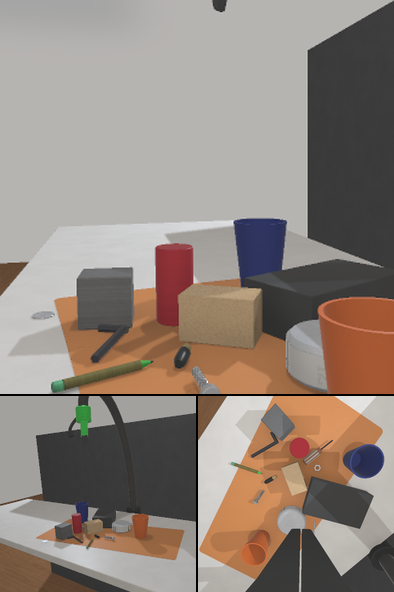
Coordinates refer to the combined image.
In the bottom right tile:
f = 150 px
Depth of the cup at (364, 460) from the viewer in metres?
about 0.393 m
The cup at (364, 460) to the nut at (319, 468), how far in metres?
about 0.117 m
distance from camera to the screwdriver at (314, 454) in metres?
about 0.405 m
From where this photo was taken, how far away is the block at (278, 422) in metres?
about 0.351 m
